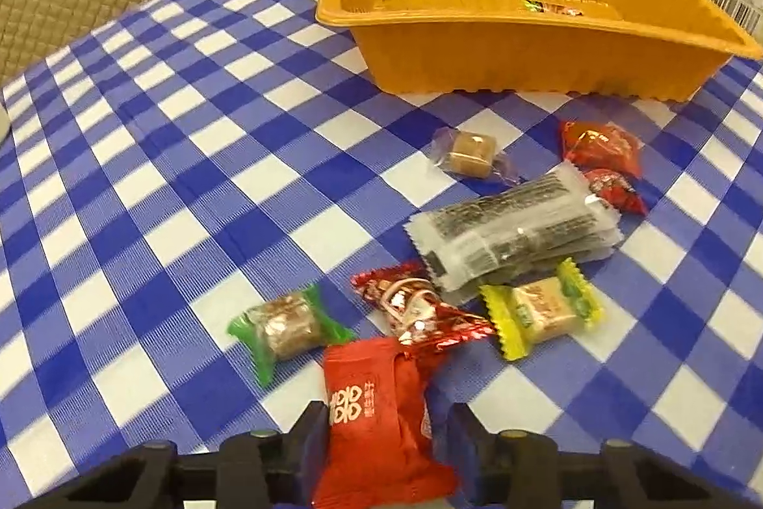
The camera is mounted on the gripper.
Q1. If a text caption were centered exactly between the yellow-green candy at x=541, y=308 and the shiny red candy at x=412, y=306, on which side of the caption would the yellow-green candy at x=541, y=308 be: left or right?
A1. right

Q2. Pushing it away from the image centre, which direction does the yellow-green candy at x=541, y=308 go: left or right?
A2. right

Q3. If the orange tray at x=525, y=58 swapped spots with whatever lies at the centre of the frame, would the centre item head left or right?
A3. right

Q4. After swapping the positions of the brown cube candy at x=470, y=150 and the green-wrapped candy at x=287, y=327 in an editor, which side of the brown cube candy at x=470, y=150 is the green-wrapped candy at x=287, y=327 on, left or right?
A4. right

